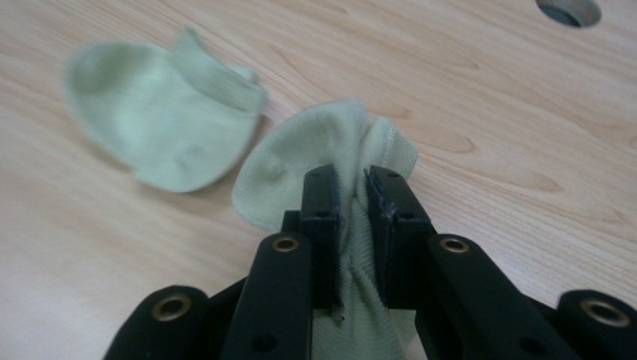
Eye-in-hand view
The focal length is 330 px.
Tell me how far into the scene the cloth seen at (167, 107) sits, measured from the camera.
around 17.0 cm
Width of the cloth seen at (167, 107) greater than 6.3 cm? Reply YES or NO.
YES
